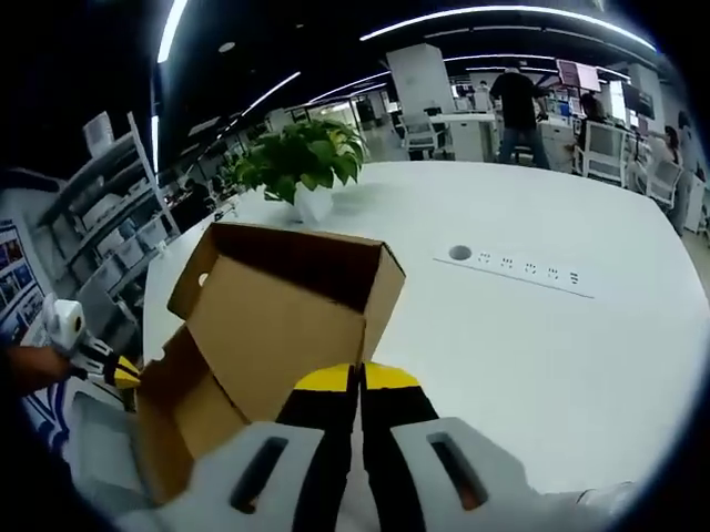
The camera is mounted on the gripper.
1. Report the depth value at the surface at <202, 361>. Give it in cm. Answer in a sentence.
The camera is separated from the surface at <202, 361> by 30.1 centimetres.
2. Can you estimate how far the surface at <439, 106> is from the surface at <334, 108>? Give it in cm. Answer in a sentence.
As the crow flies, the surface at <334, 108> to the surface at <439, 106> is 276.5 centimetres.
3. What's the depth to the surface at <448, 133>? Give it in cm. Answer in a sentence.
The surface at <448, 133> sits 267.5 centimetres from the camera.
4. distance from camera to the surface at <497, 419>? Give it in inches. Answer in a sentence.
The camera is separated from the surface at <497, 419> by 6.4 inches.
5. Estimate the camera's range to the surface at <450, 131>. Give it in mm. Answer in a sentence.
Along the camera's viewing axis, the surface at <450, 131> is 2459 millimetres out.
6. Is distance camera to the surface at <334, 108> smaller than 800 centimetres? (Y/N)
Y.
